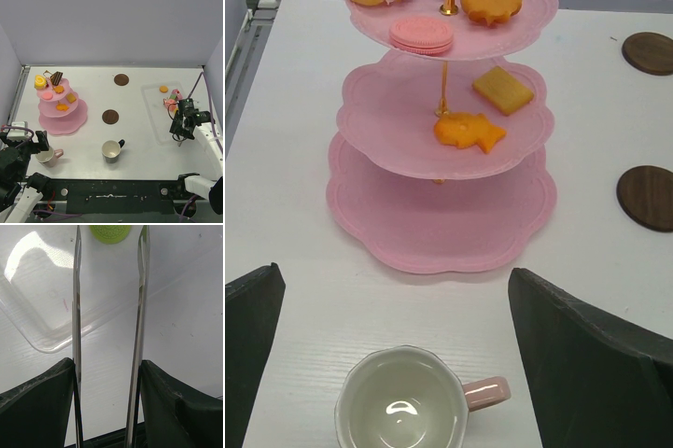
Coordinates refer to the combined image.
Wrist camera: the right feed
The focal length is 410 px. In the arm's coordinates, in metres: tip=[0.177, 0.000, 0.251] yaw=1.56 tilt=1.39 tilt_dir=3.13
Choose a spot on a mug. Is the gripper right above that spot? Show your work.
Mug: pixel (405, 411)
Where the gripper would land: (403, 354)
Gap right in the image ≈ 0.001 m
Gap up in the image ≈ -0.032 m
Image right, in the arm's axes = (cos(yaw), sin(yaw)) = (cos(1.56), sin(1.56)) = (0.011, 1.000)
Image up, in the arm's axes = (-sin(yaw), cos(yaw)) = (-1.000, 0.011)
Move = gap right * image right + gap up * image up = 0.001 * (0.011, 1.000) + (-0.032) * (-1.000, 0.011) = (0.032, 0.001) m
New position = tip + move = (0.177, 0.000) + (0.032, 0.001) = (0.209, 0.001) m
Length of the move = sqrt(0.032^2 + 0.001^2) = 0.032 m
Lined up (within 0.02 m)? 0.032 >= 0.02, so no
